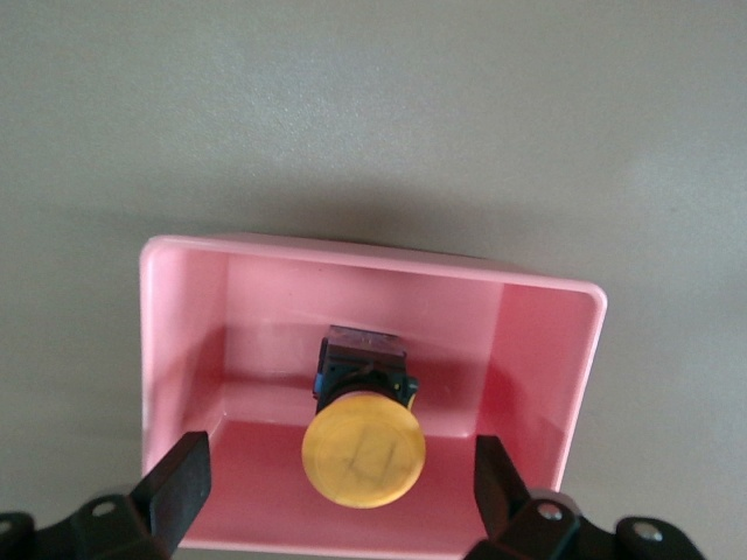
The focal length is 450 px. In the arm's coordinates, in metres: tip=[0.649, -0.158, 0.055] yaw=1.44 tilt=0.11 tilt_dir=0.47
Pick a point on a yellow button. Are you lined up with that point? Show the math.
Yellow button: at (363, 455)
Going straight down, the gripper lands at: (346, 446)
Error right in the image ≈ 0.005 m
Error up in the image ≈ 0.013 m
Image right, in the arm's axes = (cos(yaw), sin(yaw)) = (cos(1.44), sin(1.44)) = (0.130, 0.991)
Image up, in the arm's axes = (-sin(yaw), cos(yaw)) = (-0.991, 0.130)
Move = error right · image right + error up · image up = 0.005 · (0.130, 0.991) + 0.013 · (-0.991, 0.130) = (-0.012, 0.007) m
Target = tip + move = (0.649, -0.158) + (-0.012, 0.007) = (0.637, -0.151) m
Distance to move = √((-0.012)² + 0.007²) = 0.014 m
Lined up (within 0.02 m)? 0.014 < 0.02, so yes
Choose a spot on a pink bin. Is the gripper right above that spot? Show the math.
Pink bin: at (374, 263)
Going straight down, the gripper lands at: (346, 446)
Error right in the image ≈ 0.010 m
Error up in the image ≈ 0.070 m
Image right, in the arm's axes = (cos(yaw), sin(yaw)) = (cos(1.44), sin(1.44)) = (0.130, 0.991)
Image up, in the arm's axes = (-sin(yaw), cos(yaw)) = (-0.991, 0.130)
Move = error right · image right + error up · image up = 0.010 · (0.130, 0.991) + 0.070 · (-0.991, 0.130) = (-0.068, 0.019) m
Target = tip + move = (0.649, -0.158) + (-0.068, 0.019) = (0.581, -0.139) m
Distance to move = √((-0.068)² + 0.019²) = 0.071 m
Lined up (within 0.02 m)? 0.071 ≥ 0.02, so no
